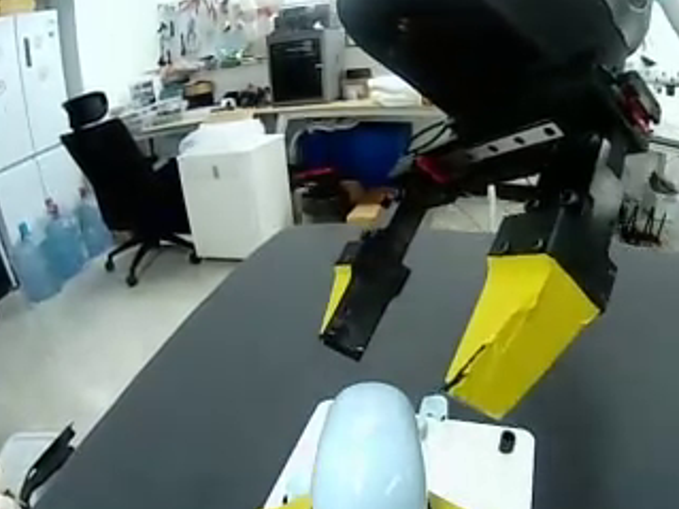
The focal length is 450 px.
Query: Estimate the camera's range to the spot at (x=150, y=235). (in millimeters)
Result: 2484 millimeters
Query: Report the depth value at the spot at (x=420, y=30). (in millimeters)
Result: 148 millimeters
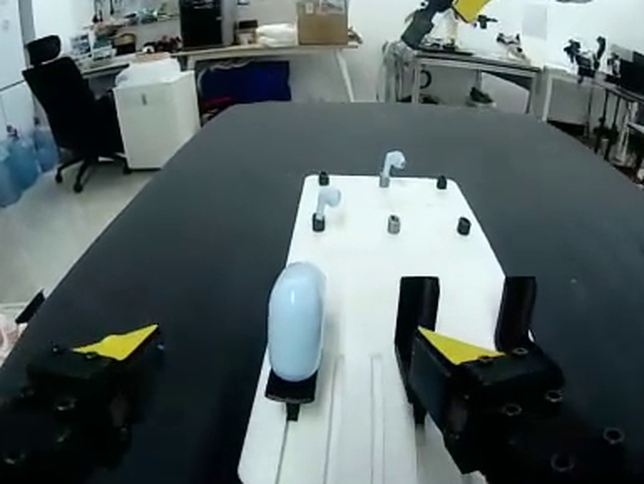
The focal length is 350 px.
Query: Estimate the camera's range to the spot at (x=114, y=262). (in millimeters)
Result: 257 millimeters
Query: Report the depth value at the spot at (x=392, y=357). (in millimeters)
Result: 185 millimeters
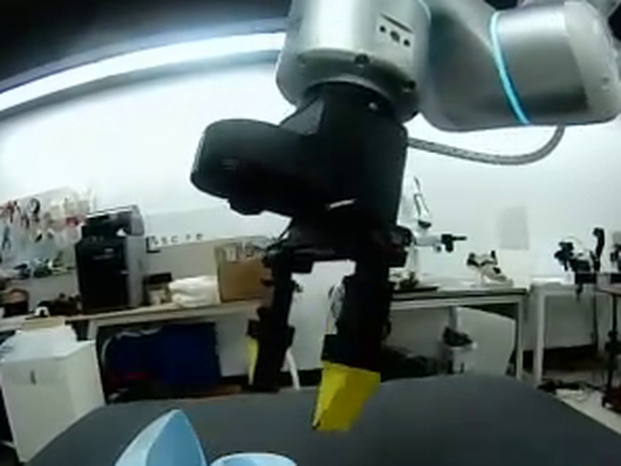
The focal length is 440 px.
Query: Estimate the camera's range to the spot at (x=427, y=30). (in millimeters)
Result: 276 millimeters
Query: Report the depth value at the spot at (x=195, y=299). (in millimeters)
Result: 2475 millimeters
